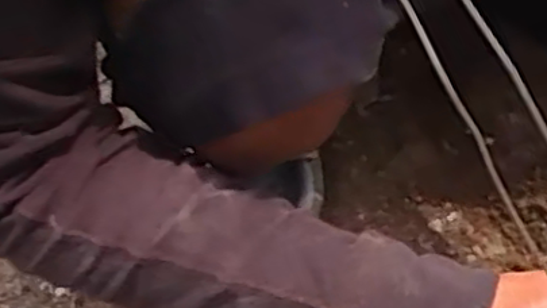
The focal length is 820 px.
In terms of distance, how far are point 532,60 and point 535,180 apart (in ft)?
0.345

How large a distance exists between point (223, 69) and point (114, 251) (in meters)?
0.087

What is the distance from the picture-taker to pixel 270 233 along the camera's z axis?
330mm

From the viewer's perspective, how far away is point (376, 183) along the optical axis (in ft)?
2.190

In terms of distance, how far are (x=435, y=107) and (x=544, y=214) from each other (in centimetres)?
12.0

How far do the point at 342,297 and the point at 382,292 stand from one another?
1.5 cm

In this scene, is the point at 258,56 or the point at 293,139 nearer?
the point at 258,56

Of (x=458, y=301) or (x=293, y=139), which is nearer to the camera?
(x=458, y=301)

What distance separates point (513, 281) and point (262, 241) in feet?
0.312

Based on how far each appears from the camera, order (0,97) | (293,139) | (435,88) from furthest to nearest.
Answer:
(435,88) → (293,139) → (0,97)

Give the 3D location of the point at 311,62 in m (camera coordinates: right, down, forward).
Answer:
(0.014, -0.034, 0.311)

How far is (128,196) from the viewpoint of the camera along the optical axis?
0.335 metres

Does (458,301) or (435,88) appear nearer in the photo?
(458,301)

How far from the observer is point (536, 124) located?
0.685 m

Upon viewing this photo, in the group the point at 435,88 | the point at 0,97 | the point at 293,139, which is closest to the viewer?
the point at 0,97

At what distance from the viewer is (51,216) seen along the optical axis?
1.081ft

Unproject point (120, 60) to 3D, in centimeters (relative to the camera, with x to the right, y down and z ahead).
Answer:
(-6.8, -4.1, 36.0)

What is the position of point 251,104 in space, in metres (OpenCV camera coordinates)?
(-0.009, -0.019, 0.319)

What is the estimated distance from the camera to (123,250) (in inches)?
13.01

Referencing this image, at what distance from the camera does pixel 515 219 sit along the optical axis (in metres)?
0.662

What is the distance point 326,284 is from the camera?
31.8cm

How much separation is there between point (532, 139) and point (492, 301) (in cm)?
39.9

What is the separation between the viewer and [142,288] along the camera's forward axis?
1.111ft
